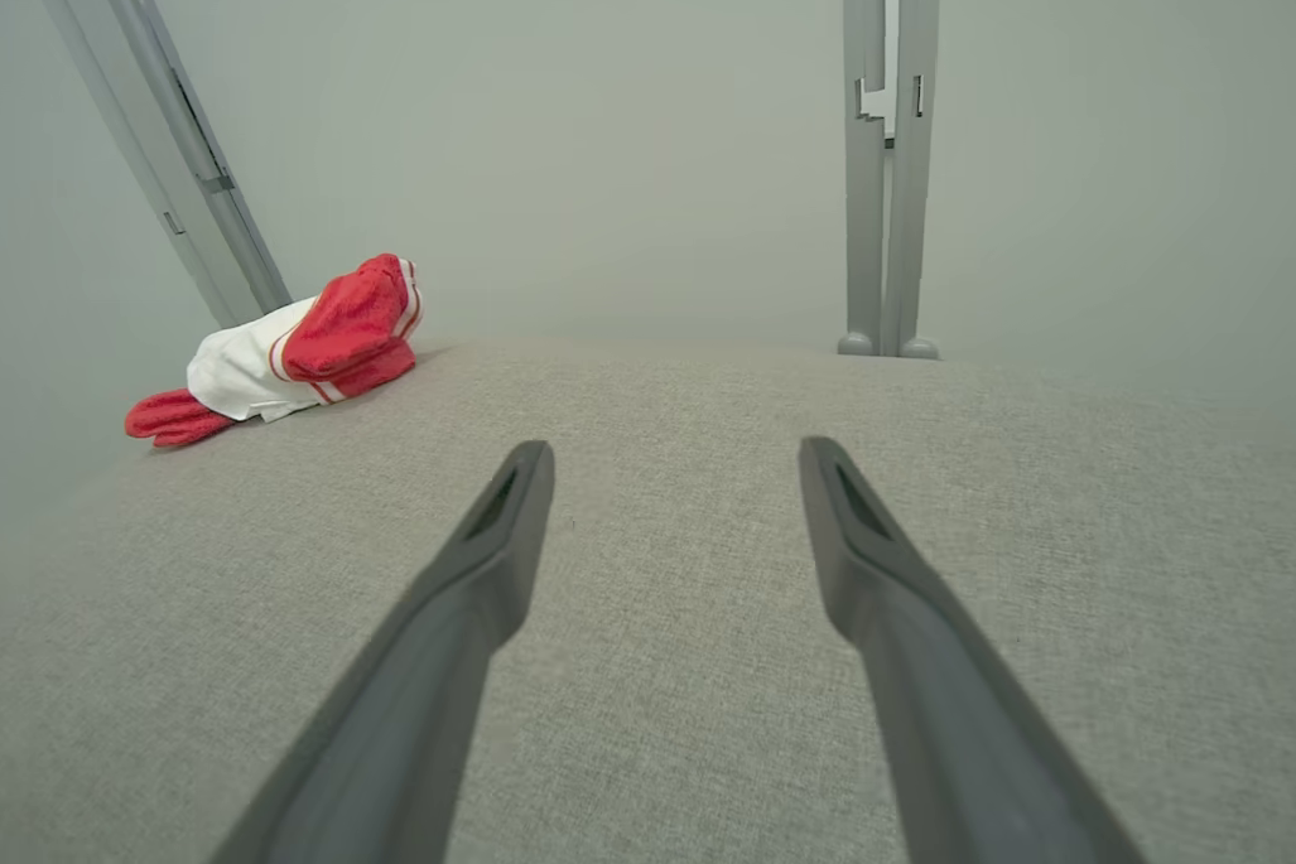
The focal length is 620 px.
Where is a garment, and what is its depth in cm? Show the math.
Position in the image: (319, 351)
Opposite edges: (133, 436), (421, 300)
Size in pixels = sqrt((421 - 133)^2 + (436 - 300)^2) = 318 px
Actual size ≈ 23.8 cm
Distance from the camera = focal length * actual size / size in pixels = 620 * 23.8 / 318 = 46.4 cm
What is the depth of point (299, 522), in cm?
34.5
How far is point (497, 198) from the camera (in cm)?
81.5
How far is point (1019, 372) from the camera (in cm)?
36.9
